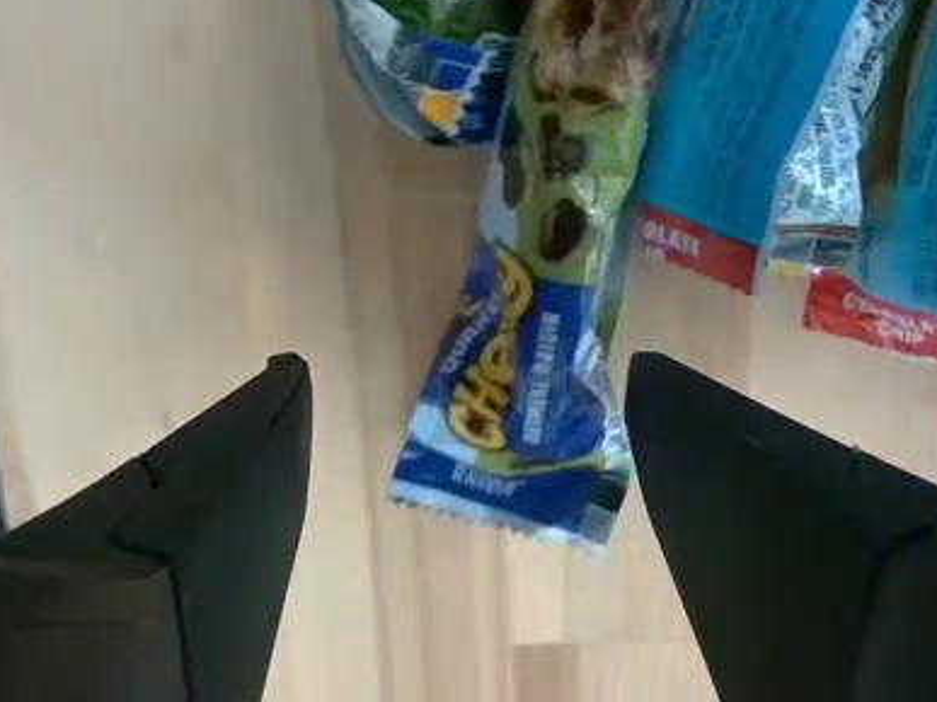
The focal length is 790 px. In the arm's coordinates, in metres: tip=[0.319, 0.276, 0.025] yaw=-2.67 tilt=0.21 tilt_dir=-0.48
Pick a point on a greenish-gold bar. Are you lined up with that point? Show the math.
Greenish-gold bar: pixel (538, 354)
Where the gripper would land: (491, 382)
Offset right in the image ≈ 0.006 m
Offset up in the image ≈ 0.006 m
Image right, in the arm's axes = (cos(yaw), sin(yaw)) = (cos(-2.67), sin(-2.67)) = (-0.891, -0.454)
Image up, in the arm's axes = (-sin(yaw), cos(yaw)) = (0.454, -0.891)
Move = offset right × image right + offset up × image up = 0.006 × (-0.891, -0.454) + 0.006 × (0.454, -0.891) = (-0.003, -0.008) m
Target = tip + move = (0.319, 0.276) + (-0.003, -0.008) = (0.316, 0.268) m
Distance to move = √((-0.003)² + (-0.008)²) = 0.009 m
Lined up (within 0.02 m)? 0.009 < 0.02, so yes
